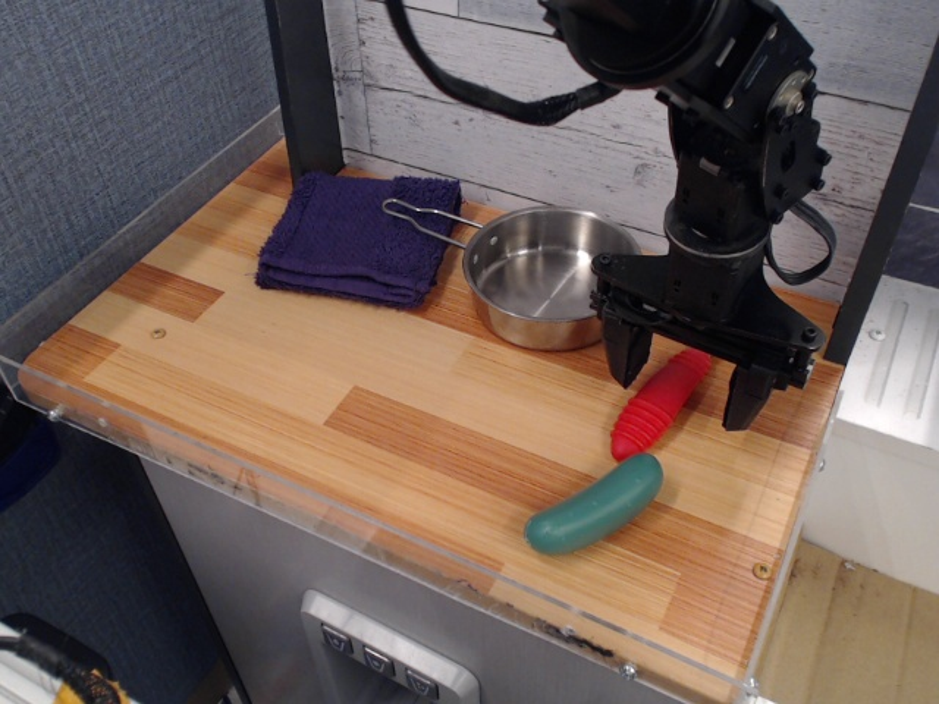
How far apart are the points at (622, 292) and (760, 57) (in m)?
0.151
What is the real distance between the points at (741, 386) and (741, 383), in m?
0.002
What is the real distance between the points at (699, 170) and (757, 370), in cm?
9.7
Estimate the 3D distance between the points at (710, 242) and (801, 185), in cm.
3.8
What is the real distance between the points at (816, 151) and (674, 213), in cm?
5.5
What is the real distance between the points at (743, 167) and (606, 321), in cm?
11.1
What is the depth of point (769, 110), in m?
0.283
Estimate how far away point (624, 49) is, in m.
0.231
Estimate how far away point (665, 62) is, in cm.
23.1
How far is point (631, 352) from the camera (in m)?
0.416
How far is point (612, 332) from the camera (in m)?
0.408
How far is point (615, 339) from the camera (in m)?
0.410
